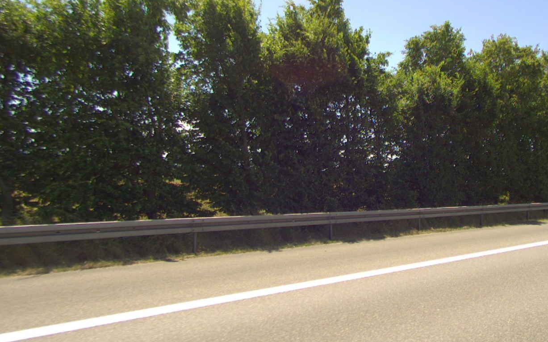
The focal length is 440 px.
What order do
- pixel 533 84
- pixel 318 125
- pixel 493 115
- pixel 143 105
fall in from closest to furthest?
pixel 143 105 → pixel 318 125 → pixel 493 115 → pixel 533 84

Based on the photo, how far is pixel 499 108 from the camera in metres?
20.2

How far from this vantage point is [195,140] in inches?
550

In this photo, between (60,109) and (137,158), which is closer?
(60,109)

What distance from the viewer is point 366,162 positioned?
55.6ft

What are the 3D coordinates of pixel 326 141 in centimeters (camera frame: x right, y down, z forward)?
(187, -100, 1553)

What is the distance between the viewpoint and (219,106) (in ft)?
46.9

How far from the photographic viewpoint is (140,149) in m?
12.3

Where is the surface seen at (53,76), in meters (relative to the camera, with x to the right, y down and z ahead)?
(-5.07, -2.09, 11.03)

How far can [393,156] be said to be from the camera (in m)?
17.4

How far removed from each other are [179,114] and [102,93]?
1991 mm

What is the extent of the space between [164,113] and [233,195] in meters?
3.06

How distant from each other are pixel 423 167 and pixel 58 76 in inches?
540

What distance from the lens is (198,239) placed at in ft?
39.8

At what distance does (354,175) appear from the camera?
1611 cm

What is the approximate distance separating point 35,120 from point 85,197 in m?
2.02

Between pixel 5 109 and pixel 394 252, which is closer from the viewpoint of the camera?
pixel 394 252

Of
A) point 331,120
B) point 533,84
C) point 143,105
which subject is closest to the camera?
point 143,105

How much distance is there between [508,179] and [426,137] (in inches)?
294

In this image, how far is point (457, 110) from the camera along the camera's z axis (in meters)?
19.3

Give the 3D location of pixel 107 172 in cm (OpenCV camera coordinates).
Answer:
(-420, 5, 1185)

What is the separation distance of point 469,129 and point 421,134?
5.68m

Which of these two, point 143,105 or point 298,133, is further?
point 298,133
